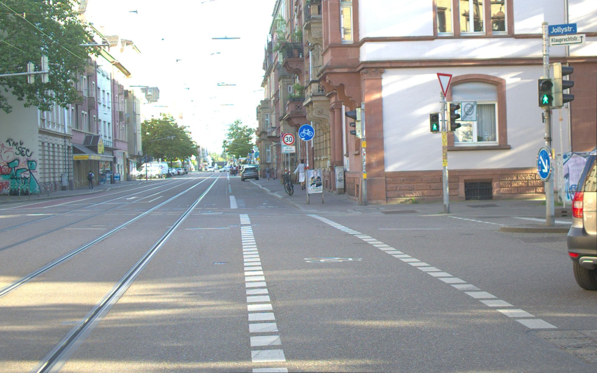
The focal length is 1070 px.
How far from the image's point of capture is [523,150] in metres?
36.8

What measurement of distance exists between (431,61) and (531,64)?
3491 mm

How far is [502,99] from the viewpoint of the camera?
36933 mm

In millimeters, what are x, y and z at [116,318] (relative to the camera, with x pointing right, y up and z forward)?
(-1804, -1353, 10664)

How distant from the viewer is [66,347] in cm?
904

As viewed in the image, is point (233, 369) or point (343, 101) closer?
point (233, 369)

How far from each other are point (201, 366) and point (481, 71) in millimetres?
29908

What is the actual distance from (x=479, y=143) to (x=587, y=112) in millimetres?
3844

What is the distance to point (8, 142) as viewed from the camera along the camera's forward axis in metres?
71.1

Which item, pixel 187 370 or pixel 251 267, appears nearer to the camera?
pixel 187 370

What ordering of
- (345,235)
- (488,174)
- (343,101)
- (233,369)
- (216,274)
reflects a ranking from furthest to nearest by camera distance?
(343,101) > (488,174) > (345,235) > (216,274) > (233,369)

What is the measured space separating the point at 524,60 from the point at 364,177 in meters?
7.50

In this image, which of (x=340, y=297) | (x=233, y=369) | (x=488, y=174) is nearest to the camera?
(x=233, y=369)

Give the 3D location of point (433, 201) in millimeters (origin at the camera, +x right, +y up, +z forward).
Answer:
(4702, -640, 36464)

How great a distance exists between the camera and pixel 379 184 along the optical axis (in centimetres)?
3636

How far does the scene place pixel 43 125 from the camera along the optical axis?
234 feet

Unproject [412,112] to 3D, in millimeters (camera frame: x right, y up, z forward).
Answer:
(3962, 2387, 36545)

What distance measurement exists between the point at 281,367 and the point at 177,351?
3.88ft

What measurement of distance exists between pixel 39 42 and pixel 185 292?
5359 centimetres

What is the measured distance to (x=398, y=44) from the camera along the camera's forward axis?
1437 inches

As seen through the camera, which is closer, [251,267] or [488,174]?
[251,267]

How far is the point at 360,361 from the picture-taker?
8.01 metres

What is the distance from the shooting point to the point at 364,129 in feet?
132
